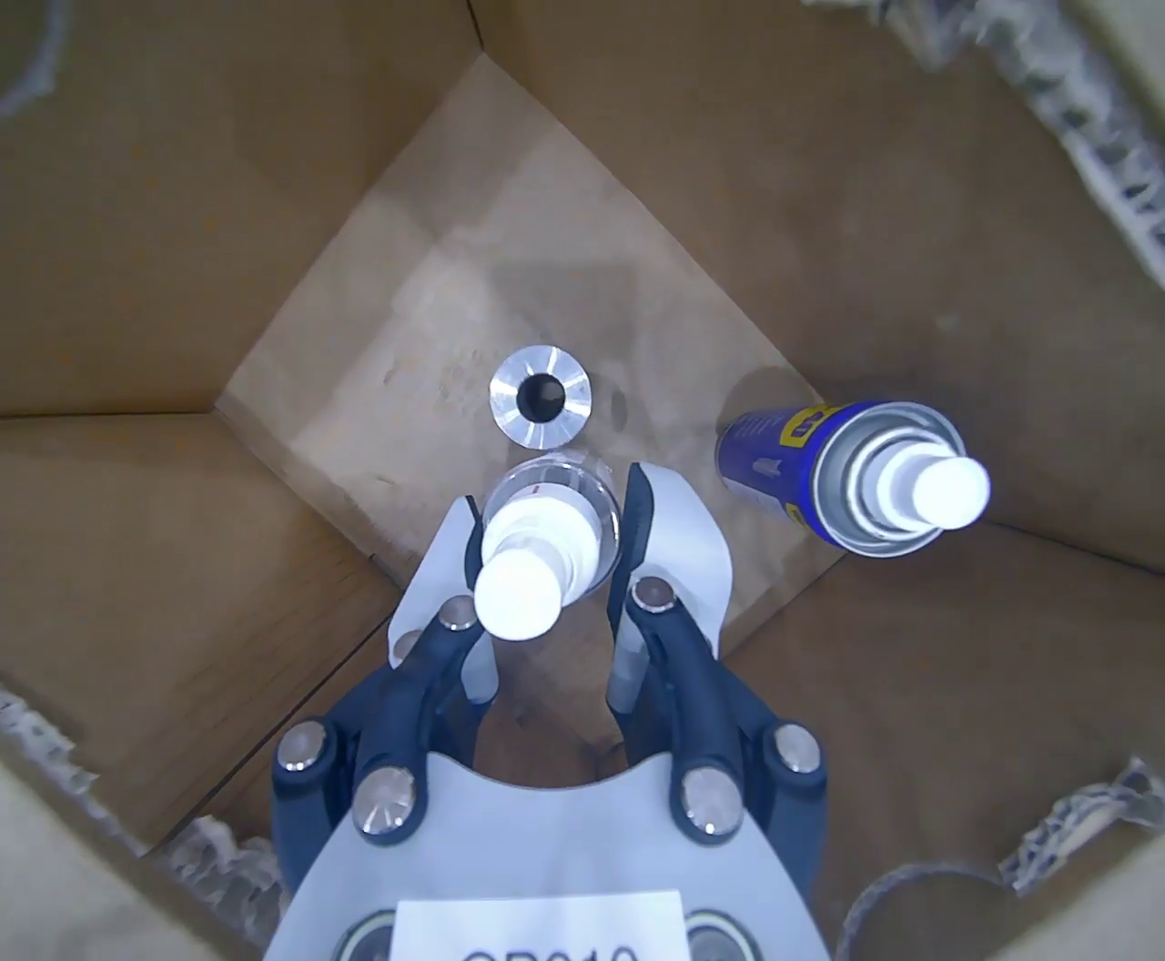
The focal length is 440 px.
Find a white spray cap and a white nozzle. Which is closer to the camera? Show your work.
White spray cap: pixel (537, 547), depth ≈ 8.0 cm
White nozzle: pixel (874, 492), depth ≈ 11.1 cm
Depths: 8.0 < 11.1
Closer to the camera: white spray cap
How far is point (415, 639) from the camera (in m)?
0.09
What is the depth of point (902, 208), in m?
0.09
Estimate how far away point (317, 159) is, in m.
0.16
